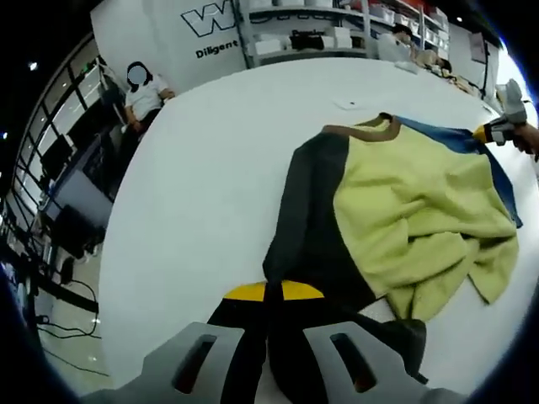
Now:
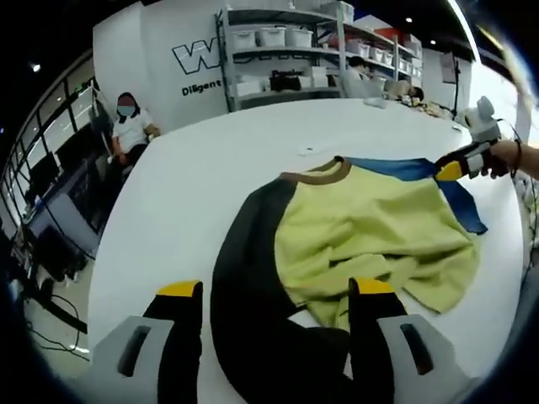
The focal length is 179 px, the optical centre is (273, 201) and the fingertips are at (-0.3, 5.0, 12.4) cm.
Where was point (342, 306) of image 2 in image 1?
[421, 293]
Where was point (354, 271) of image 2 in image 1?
[438, 253]
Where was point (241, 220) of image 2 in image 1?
[294, 182]
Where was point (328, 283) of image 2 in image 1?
[415, 267]
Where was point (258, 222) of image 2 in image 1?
[317, 183]
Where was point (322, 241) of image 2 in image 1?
[392, 209]
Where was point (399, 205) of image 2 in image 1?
[459, 178]
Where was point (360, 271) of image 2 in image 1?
[443, 253]
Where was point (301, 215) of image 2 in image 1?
[361, 175]
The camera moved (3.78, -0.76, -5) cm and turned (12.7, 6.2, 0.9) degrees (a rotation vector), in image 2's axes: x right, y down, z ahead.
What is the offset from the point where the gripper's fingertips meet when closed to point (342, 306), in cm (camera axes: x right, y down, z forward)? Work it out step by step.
In image 1: (421, 293)
Lens distortion: too large to triangulate
Estimated depth ≈ 13.2 cm
Right of the camera ≈ 6.2 cm
Down from the camera ≈ 9.4 cm
From the fingertips = (right, down, depth) - fingertips = (6.2, 9.4, 13.2) - (-0.3, 5.0, 12.4) = (6.5, 4.4, 0.8) cm
Between the fingers? no
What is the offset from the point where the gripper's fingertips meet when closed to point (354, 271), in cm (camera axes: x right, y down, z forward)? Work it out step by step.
In image 1: (438, 253)
Lens distortion: too large to triangulate
Estimated depth ≈ 14.0 cm
Right of the camera ≈ 7.3 cm
Down from the camera ≈ 6.2 cm
From the fingertips = (right, down, depth) - fingertips = (7.3, 6.2, 14.0) - (-0.3, 5.0, 12.4) = (7.6, 1.2, 1.6) cm
Between the fingers? no
